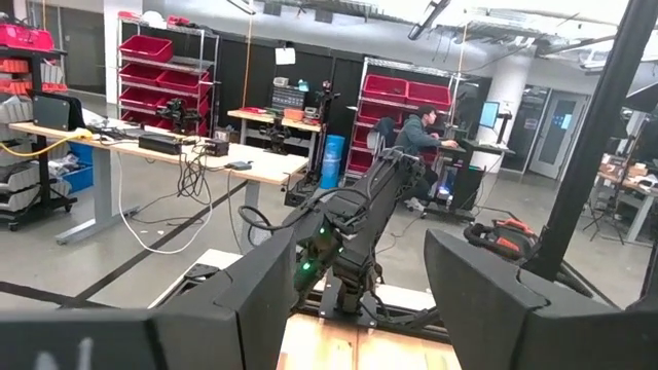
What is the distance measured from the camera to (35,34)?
7.191 ft

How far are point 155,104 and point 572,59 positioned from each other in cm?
598.1

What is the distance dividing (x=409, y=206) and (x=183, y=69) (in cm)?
369.7

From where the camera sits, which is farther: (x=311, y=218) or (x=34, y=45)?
(x=34, y=45)

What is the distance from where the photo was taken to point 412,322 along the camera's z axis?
28.35 inches

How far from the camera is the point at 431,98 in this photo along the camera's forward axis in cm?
440.9

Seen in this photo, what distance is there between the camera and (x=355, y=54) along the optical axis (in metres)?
4.63

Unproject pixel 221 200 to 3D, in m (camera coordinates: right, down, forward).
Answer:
(-1.170, 0.137, 3.530)

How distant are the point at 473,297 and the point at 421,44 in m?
5.36

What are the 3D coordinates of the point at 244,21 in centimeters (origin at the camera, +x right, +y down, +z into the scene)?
(-128.0, -244.2, 483.5)

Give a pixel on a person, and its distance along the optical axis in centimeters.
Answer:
(417, 134), 403.8 centimeters

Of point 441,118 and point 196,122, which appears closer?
point 196,122

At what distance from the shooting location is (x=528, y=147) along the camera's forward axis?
195.09 inches

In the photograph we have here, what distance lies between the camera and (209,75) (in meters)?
4.83

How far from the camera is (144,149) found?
6.791 ft

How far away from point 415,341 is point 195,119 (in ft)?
8.45

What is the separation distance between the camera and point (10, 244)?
2259 mm

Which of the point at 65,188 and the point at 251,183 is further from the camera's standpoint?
the point at 65,188
